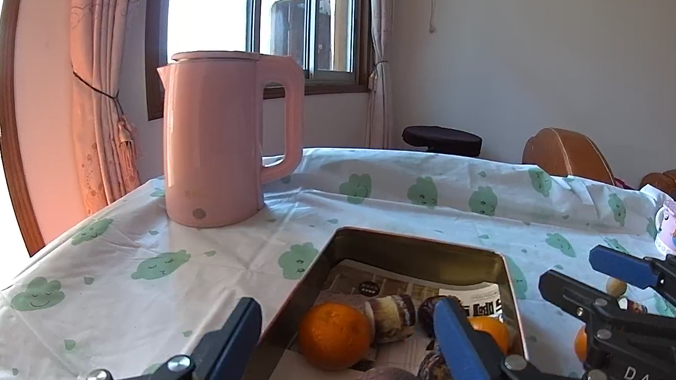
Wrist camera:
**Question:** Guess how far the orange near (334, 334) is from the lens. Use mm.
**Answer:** 170 millimetres

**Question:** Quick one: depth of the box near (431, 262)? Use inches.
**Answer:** 10.2 inches

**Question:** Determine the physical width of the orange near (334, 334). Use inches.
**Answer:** 1.8 inches

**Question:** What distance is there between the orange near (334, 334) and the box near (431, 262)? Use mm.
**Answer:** 125 millimetres

